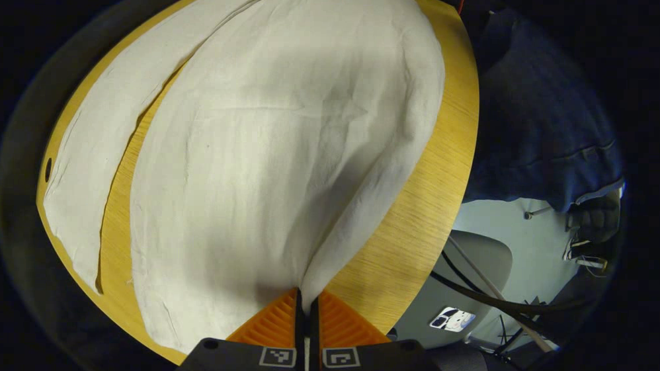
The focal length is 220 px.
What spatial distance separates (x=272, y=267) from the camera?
0.12 metres

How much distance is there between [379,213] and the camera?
12.9 centimetres

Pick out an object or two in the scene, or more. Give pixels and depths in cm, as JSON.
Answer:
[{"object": "wooden table", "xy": [422, 213], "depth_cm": 13.2}]

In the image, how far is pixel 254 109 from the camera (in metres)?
0.14

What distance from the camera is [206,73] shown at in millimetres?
137

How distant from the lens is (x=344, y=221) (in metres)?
0.13

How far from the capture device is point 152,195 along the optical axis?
123 millimetres

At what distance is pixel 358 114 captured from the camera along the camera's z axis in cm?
13.6

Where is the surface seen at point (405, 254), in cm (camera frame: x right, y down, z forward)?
(5.2, 5.2, 12.9)

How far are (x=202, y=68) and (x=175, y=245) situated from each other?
17.4 cm

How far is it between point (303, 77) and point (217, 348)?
18.9 centimetres

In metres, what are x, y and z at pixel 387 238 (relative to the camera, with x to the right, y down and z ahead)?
(0.038, 0.038, 0.130)

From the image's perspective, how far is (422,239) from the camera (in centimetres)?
13.1

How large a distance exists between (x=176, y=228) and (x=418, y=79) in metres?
0.23
